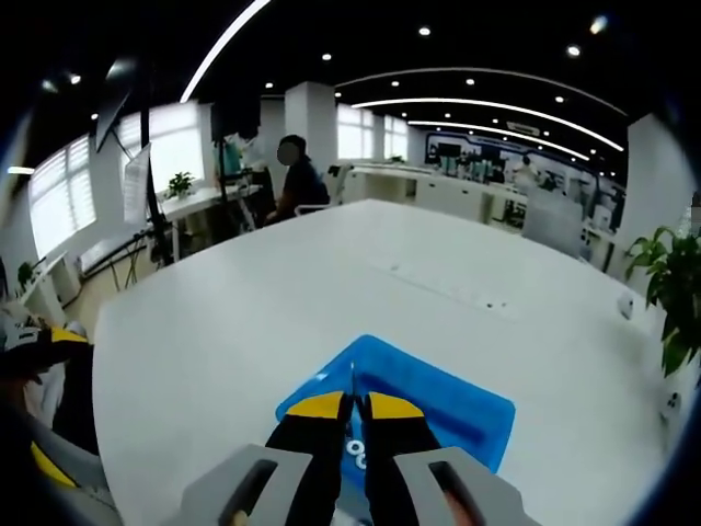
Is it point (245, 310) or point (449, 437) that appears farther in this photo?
point (245, 310)

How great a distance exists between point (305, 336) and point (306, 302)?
0.253 ft

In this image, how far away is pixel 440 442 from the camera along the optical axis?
0.546ft

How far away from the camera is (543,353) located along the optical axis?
245 millimetres

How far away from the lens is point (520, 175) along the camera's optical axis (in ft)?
10.784

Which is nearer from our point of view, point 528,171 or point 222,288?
point 222,288

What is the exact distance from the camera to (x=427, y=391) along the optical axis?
19.7 centimetres

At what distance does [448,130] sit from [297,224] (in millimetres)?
6022

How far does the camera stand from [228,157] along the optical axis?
126.3 centimetres

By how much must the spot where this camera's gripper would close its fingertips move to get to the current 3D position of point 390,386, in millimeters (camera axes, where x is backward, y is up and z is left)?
(-98, -50, -35)

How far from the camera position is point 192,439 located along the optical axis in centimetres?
15.0

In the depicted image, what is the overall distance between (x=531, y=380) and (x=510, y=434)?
9.0 centimetres

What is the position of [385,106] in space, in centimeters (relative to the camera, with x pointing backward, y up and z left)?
(-457.9, 431.8, -78.4)

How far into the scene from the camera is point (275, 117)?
11.411 ft

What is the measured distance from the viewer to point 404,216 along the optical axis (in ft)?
2.682

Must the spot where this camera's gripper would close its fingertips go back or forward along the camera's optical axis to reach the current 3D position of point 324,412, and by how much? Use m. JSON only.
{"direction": "back", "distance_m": 0.048}

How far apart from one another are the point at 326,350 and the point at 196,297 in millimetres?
289

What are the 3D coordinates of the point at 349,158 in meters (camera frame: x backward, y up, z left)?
(-4.930, 2.854, 0.086)

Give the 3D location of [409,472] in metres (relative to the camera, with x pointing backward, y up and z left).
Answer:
(-0.044, -0.051, -0.015)

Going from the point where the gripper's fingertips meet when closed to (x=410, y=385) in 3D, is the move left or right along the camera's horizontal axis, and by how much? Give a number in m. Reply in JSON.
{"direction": "right", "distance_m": 0.052}

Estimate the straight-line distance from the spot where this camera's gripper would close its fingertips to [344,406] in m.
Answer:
0.043

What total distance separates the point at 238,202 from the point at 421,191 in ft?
6.283

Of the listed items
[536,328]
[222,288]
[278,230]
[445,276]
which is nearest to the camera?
[536,328]

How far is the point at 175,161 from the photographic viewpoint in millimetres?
2703

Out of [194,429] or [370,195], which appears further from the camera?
[370,195]

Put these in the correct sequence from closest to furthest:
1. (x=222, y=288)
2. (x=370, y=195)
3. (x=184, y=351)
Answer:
(x=184, y=351), (x=222, y=288), (x=370, y=195)

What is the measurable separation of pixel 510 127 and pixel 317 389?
5828mm
